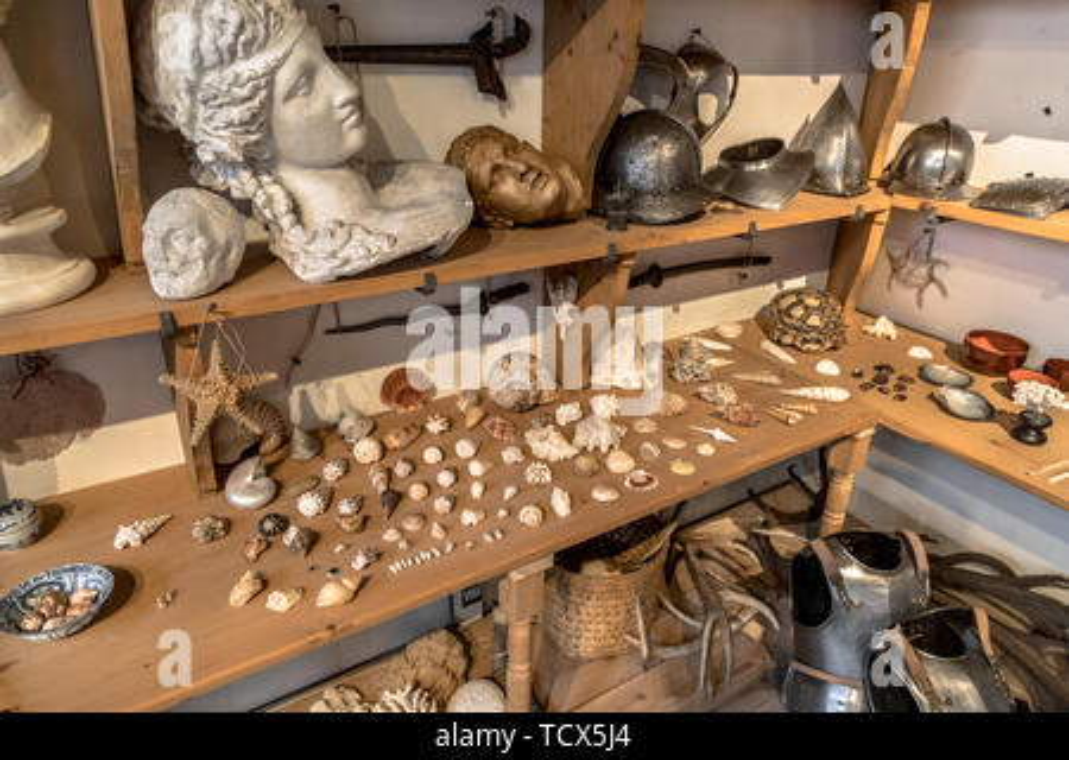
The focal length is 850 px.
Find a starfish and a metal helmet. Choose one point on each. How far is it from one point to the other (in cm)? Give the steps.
Starfish: pixel (219, 395), depth ≈ 136.0 cm
Metal helmet: pixel (652, 169), depth ≈ 166.1 cm
Offset across the image ≈ 85.2 cm
Depth offset = 166.1 − 136.0 = 30.1 cm
Distance = √(offset across the image² + depth offset²) = √(85.2² + 30.1²) = 90.4 cm
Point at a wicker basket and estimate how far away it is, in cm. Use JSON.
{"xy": [599, 609], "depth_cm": 189.8}
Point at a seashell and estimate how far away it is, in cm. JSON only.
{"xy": [820, 393], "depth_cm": 191.2}
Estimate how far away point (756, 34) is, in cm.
189.3
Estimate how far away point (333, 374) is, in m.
1.654
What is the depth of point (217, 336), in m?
1.475
